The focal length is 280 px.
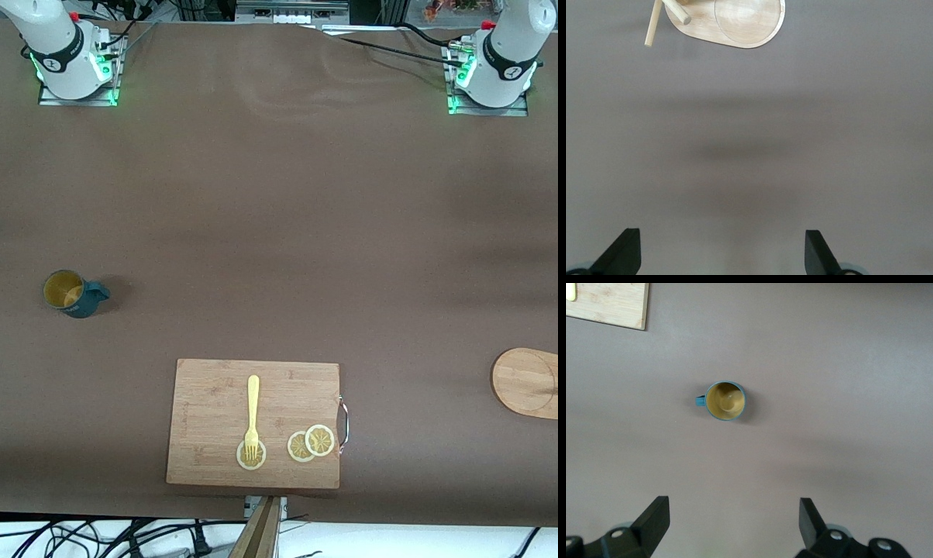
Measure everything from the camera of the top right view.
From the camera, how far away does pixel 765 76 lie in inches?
21.19

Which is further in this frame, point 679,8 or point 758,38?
point 758,38

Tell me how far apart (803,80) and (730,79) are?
0.141 metres

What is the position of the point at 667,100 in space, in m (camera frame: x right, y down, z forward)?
(-0.162, -0.074, 0.549)

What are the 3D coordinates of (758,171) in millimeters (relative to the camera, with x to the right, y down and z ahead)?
(18, 73, 604)

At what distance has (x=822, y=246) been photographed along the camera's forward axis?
131mm

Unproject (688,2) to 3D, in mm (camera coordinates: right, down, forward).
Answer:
(-107, -240, 484)

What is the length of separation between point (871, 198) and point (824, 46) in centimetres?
35.1

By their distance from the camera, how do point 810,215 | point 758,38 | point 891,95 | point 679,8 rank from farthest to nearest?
point 810,215 → point 891,95 → point 758,38 → point 679,8

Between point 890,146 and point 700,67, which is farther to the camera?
point 890,146

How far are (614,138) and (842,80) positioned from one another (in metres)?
0.476

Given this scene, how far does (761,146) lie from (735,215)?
17.7 cm

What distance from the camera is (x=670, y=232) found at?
0.651m

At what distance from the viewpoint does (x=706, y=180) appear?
0.609 m

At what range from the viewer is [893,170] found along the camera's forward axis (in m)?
0.610

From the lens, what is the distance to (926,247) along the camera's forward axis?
67.9 cm

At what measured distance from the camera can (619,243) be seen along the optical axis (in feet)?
0.428

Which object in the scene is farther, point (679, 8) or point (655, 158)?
point (655, 158)

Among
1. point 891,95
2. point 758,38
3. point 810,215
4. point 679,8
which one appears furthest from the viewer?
point 810,215

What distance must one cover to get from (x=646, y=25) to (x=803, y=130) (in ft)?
1.192

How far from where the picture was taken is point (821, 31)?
0.514 meters

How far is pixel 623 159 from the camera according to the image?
0.588 m

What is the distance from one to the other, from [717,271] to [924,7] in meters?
0.717
